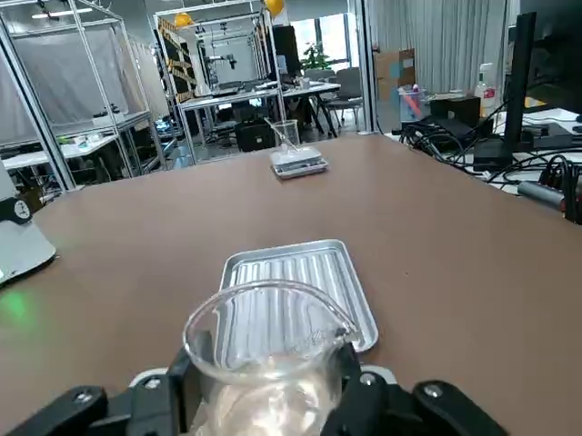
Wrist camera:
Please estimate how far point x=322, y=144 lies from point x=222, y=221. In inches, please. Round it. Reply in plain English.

From point x=322, y=144 to point x=222, y=221 it is 26 in.

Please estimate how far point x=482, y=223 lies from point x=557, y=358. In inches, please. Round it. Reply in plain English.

From point x=482, y=223 to point x=557, y=358 it is 12 in.

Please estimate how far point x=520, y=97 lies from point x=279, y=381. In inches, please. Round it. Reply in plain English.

From point x=520, y=97 to point x=279, y=381 it is 43 in.

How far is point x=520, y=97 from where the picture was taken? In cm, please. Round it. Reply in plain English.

The z-distance from the camera to point x=520, y=97 is 95 cm.

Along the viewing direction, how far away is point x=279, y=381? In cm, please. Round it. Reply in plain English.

The range from the camera to point x=279, y=381 is 13 cm.

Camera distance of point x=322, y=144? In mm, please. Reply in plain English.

Looking through the camera, point x=322, y=144 is about 1322 mm away.

